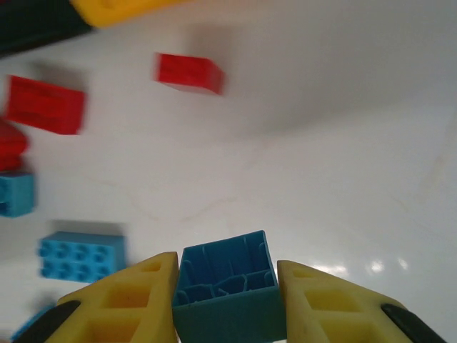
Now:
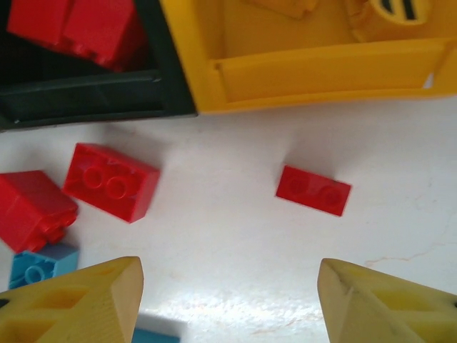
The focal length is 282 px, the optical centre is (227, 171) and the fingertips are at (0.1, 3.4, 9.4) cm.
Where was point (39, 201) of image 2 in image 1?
out of view
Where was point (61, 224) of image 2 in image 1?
[13, 151]
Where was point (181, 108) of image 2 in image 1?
[73, 28]
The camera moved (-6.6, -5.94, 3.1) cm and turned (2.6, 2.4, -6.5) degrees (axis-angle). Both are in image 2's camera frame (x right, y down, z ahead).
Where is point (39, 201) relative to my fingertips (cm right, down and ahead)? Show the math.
Same point in image 1: out of view, so can't triangulate
Estimated depth ≈ 16.8 cm
Right of the camera = (x - centre x) · depth / focal length = (39 - 227) · 16.8 / 282 = -11.2 cm
Down from the camera = (y - centre y) · depth / focal length = (201 - 171) · 16.8 / 282 = 1.8 cm
Offset = (right, down, depth) - fingertips = (-11.2, 1.8, 16.8) - (0.1, 3.4, 9.4) = (-11.3, -1.6, 7.4) cm
Between the fingers? no
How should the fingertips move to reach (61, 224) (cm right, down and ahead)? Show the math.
Same point in image 1: (13, 151)
Lens distortion: small
With the camera's turn undone = (13, 151) rotated by (-2.6, -2.4, 6.5) degrees = (-2, 138)
Parallax in y = 138 - 224 = -86 px
Pixels from centre = 138 - 171 = -33 px
Depth = (focal length · move down - pixels from centre · move ahead) / parallax = (282 · (-5.94) - (-33) · 3.1) / (-86) = (-1675.08 - (-102.3)) / (-86) = -1572.78 / (-86) = 18.3 cm
Right of the camera = (x - centre x) · depth / focal length = (61 - 227) · 18.3 / 282 = -10.8 cm
Down from the camera = (y - centre y) · depth / focal length = (224 - 171) · 18.3 / 282 = 3.4 cm
Offset = (right, down, depth) - fingertips = (-10.8, 3.4, 18.3) - (0.1, 3.4, 9.4) = (-10.9, 0.0, 8.9) cm
Between the fingers? no
